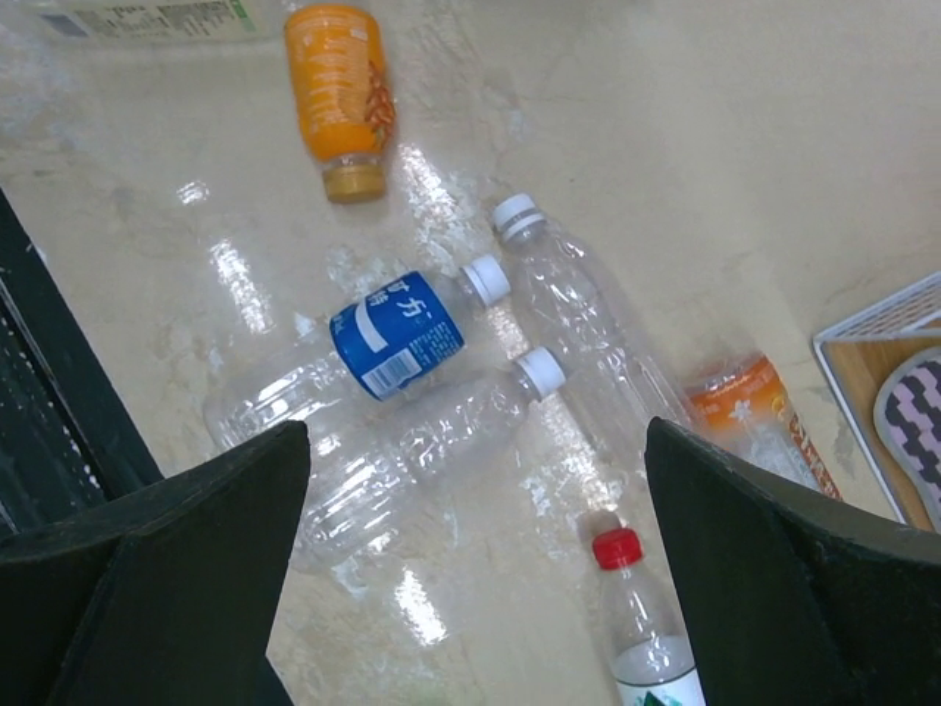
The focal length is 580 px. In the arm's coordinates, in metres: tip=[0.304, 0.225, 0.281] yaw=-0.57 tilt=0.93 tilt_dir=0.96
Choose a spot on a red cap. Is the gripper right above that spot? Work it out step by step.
Red cap: at (615, 547)
Where the gripper would land: (461, 408)
Offset right in the picture ≈ 0.104 m
Offset up in the picture ≈ -0.094 m
Picture right, in the arm's axes = (cos(yaw), sin(yaw)) = (cos(-0.57), sin(-0.57)) = (0.842, -0.540)
Picture up, in the arm's axes = (-sin(yaw), cos(yaw)) = (0.540, 0.842)
Move = offset right · picture right + offset up · picture up = 0.104 · (0.842, -0.540) + (-0.094) · (0.540, 0.842) = (0.037, -0.135) m
Target = tip + move = (0.304, 0.225) + (0.037, -0.135) = (0.341, 0.090) m
Distance to move = √(0.037² + (-0.135)²) = 0.140 m
Lined up (within 0.02 m)? 0.140 ≥ 0.02, so no
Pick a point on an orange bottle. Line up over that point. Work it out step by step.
Orange bottle: at (334, 43)
Where the gripper would land: (461, 408)
Offset right in the picture ≈ -0.080 m
Offset up in the picture ≈ 0.227 m
Picture right, in the arm's axes = (cos(yaw), sin(yaw)) = (cos(-0.57), sin(-0.57)) = (0.842, -0.540)
Picture up, in the arm's axes = (-sin(yaw), cos(yaw)) = (0.540, 0.842)
Move = offset right · picture right + offset up · picture up = -0.080 · (0.842, -0.540) + 0.227 · (0.540, 0.842) = (0.055, 0.234) m
Target = tip + move = (0.304, 0.225) + (0.055, 0.234) = (0.359, 0.459) m
Distance to move = √(0.055² + 0.234²) = 0.240 m
Lined up already (within 0.02 m)? 0.240 ≥ 0.02, so no
